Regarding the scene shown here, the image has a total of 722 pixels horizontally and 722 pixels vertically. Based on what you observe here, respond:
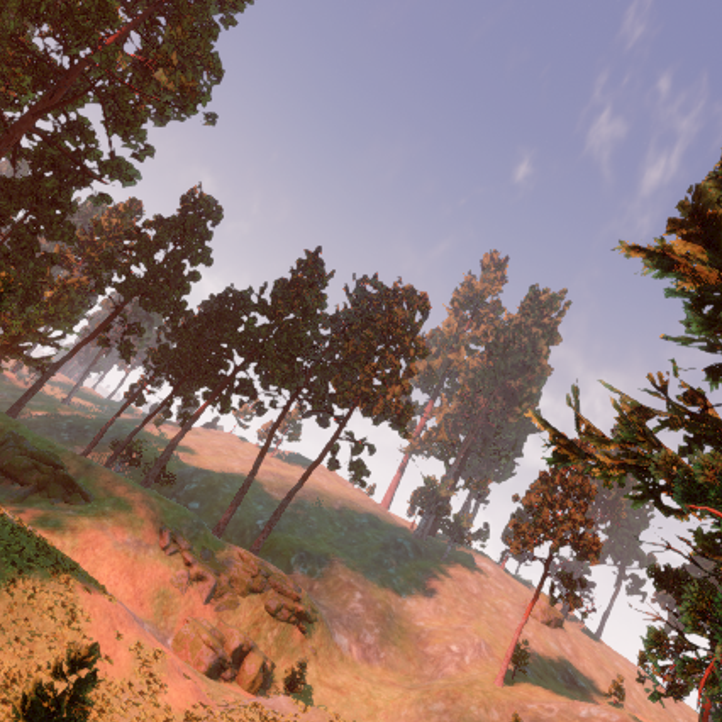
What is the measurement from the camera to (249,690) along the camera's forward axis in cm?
3943

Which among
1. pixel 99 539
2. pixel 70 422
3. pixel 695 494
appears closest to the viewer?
pixel 695 494

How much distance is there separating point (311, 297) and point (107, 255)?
20873mm

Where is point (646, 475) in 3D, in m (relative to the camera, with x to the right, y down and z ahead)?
(14.13, 5.60, 27.37)

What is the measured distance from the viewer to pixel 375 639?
5331 cm

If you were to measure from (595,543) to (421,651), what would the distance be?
19960 mm

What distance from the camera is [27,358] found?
62.6m

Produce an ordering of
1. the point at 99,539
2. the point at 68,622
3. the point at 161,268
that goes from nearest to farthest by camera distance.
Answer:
the point at 68,622 → the point at 99,539 → the point at 161,268

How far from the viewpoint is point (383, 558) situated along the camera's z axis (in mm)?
69280

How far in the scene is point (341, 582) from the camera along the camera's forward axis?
60.1 metres

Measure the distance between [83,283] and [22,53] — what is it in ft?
86.8

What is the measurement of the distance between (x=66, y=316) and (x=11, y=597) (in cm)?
4177

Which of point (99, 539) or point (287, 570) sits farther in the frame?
point (287, 570)

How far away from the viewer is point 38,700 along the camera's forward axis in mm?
18403

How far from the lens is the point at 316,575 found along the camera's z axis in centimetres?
6021

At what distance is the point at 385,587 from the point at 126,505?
3216 centimetres

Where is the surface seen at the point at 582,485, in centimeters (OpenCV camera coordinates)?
(2120, 1184, 5304)

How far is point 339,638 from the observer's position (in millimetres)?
51086

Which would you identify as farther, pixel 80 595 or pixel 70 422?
pixel 70 422

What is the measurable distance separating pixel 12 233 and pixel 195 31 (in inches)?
974

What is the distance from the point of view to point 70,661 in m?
18.8

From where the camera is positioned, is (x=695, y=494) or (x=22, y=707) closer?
(x=22, y=707)

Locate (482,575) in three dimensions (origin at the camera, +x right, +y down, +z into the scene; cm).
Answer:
(1674, 2956, 7714)
